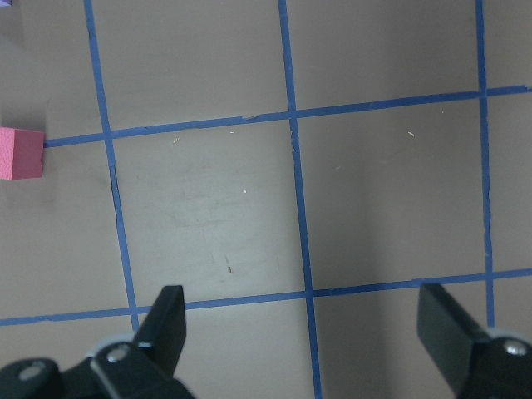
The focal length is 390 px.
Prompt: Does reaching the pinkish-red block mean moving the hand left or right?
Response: left

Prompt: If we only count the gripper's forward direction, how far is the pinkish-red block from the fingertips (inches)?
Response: ~12in

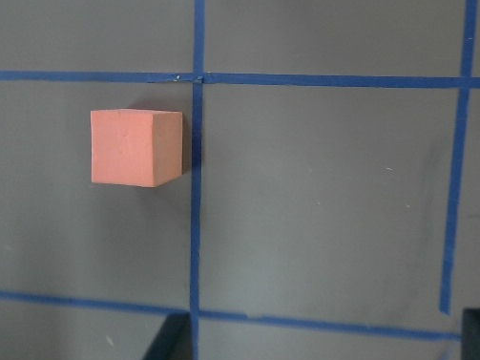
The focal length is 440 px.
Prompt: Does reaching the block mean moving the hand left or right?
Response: left

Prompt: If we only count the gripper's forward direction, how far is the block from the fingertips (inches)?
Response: ~8in

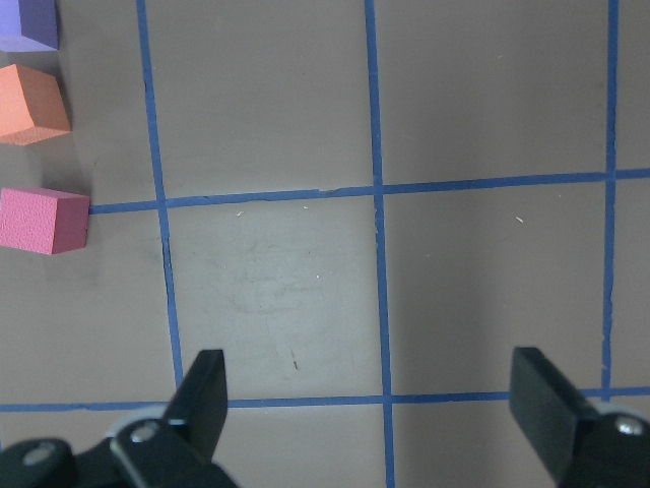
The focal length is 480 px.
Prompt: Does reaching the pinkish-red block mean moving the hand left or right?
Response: left

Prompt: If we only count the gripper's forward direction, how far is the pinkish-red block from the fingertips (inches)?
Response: ~12in

